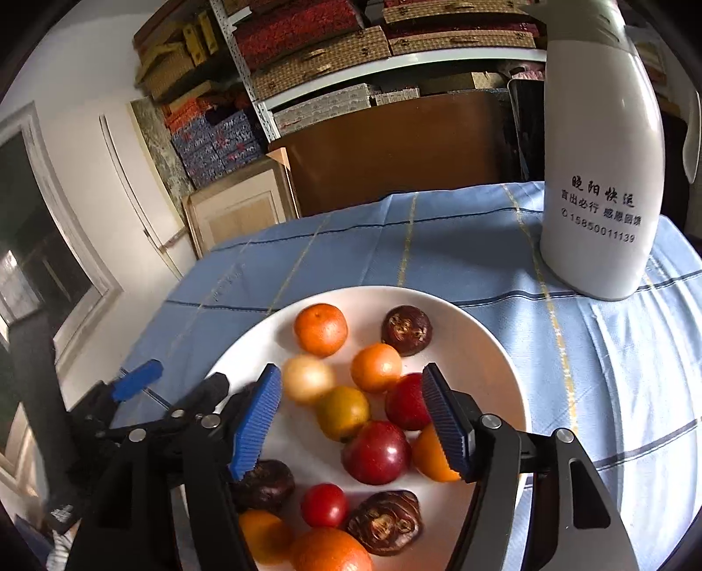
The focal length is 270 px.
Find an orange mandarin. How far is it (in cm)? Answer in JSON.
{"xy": [320, 328], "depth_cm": 21.4}
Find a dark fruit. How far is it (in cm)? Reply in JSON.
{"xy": [407, 330], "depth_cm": 20.1}
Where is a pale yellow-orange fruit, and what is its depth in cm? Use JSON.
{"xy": [308, 379], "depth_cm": 17.9}
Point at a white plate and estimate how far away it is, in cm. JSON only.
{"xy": [488, 348], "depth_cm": 16.5}
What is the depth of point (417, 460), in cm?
12.8
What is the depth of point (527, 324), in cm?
19.8
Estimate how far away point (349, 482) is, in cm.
14.9
